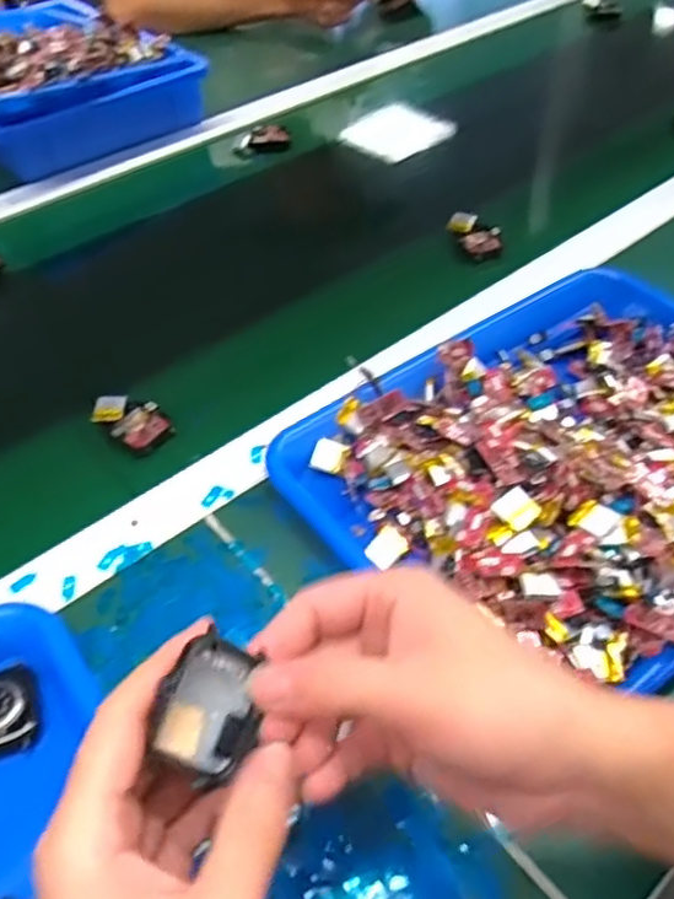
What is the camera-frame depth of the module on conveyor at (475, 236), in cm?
65.0
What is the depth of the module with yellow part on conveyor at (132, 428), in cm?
50.6
